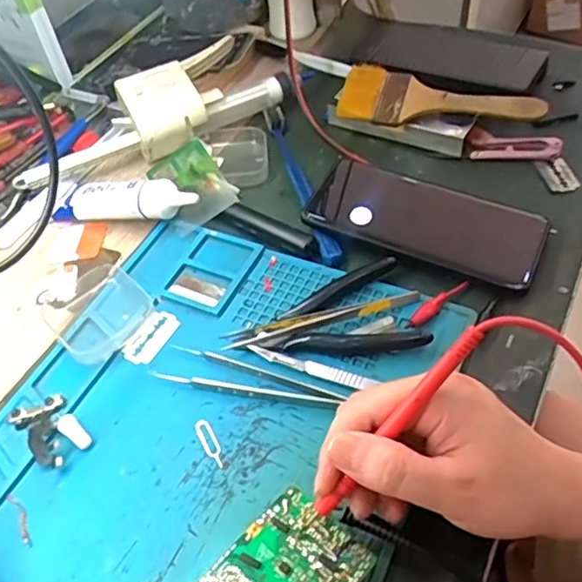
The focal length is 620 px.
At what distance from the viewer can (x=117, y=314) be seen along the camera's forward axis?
425 millimetres

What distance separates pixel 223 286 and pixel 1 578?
0.721 ft

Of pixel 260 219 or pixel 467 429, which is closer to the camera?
pixel 467 429

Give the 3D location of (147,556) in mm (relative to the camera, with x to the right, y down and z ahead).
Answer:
(-75, 139, 323)

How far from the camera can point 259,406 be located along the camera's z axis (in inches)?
14.72

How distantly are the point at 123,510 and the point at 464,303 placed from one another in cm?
24.4

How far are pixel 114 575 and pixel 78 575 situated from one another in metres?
0.019

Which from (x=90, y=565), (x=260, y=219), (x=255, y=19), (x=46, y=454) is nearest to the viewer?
(x=90, y=565)

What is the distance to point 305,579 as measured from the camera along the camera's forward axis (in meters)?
0.287

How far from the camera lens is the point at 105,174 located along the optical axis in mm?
546

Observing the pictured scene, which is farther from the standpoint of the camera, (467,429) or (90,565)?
(90,565)

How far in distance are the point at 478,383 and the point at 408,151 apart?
28.1cm

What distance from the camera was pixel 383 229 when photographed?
523mm

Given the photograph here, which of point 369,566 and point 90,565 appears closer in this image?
point 369,566

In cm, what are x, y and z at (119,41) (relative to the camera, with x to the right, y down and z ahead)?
(-18.4, -26.8, 66.3)

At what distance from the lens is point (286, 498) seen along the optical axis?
313 mm

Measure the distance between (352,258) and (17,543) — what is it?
10.83 inches

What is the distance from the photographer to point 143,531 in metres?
0.332

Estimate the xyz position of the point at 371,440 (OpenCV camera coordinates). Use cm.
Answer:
(3.6, 6.7, 27.5)

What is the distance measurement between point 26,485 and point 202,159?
275 millimetres

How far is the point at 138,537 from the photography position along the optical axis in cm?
33.0

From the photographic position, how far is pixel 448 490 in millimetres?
266

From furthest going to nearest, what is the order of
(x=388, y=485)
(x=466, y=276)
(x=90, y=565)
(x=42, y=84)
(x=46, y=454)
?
(x=42, y=84), (x=466, y=276), (x=46, y=454), (x=90, y=565), (x=388, y=485)
